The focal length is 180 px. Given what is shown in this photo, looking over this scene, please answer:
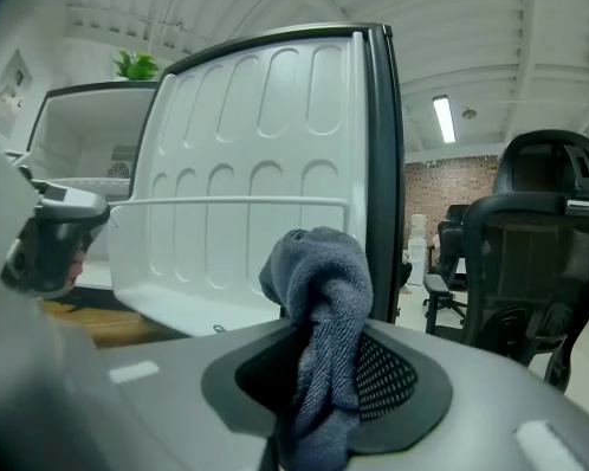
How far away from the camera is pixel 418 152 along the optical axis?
286.4 centimetres

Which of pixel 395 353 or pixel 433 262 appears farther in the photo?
pixel 433 262

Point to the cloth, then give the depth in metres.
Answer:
(322, 288), 0.081 metres

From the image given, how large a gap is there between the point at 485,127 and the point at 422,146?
1.275m

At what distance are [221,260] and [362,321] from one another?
0.590 ft

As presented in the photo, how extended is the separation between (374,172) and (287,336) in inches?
5.61

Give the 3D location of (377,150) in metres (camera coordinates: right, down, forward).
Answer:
(0.073, -0.077, 0.140)

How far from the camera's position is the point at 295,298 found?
0.085 metres

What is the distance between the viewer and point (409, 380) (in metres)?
0.045

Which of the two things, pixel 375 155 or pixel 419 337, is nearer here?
pixel 419 337

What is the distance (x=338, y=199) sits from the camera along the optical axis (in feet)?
0.538

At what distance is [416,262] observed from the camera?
2.583 meters

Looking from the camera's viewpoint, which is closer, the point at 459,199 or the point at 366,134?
the point at 366,134

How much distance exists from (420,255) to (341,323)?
10.642 ft

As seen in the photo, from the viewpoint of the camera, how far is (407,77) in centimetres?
146.9

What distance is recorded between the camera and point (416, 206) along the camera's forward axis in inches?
118.34

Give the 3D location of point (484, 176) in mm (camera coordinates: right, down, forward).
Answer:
(3298, -1054, 1976)

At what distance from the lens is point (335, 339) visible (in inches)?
2.99
